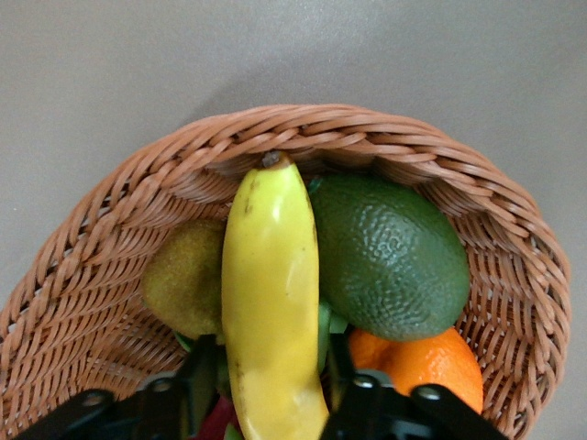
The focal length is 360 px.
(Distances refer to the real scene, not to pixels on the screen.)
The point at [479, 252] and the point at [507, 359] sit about 57 millimetres from each other.
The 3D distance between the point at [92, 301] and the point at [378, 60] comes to 187 millimetres.
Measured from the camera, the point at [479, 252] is 170 millimetres away.
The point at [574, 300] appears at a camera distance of 232 millimetres.
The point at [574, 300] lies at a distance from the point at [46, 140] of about 335 millimetres.
